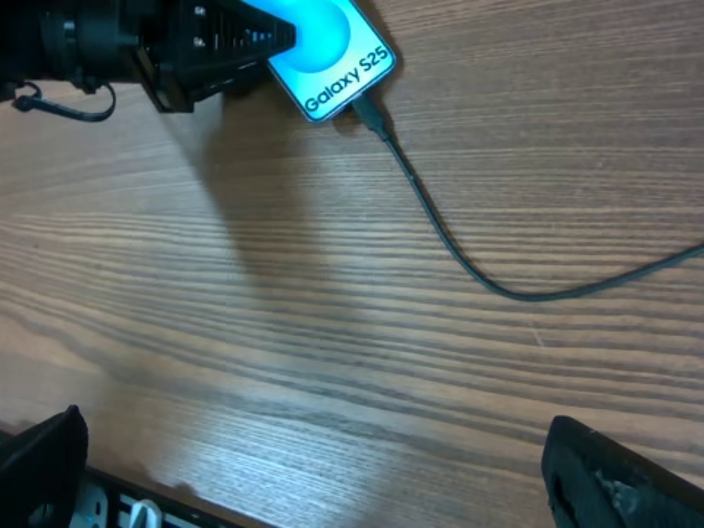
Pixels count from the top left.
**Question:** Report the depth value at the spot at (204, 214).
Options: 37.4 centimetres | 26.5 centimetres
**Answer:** 37.4 centimetres

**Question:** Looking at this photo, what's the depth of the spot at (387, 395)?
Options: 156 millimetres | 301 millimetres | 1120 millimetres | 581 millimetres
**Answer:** 301 millimetres

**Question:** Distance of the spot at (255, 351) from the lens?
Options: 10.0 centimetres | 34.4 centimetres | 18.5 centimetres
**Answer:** 34.4 centimetres

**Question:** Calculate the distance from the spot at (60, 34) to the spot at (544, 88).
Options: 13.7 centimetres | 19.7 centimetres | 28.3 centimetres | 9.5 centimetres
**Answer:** 28.3 centimetres

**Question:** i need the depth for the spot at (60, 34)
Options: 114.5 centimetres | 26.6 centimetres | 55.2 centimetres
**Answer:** 26.6 centimetres

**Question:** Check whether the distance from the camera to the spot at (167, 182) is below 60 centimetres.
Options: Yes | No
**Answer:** Yes

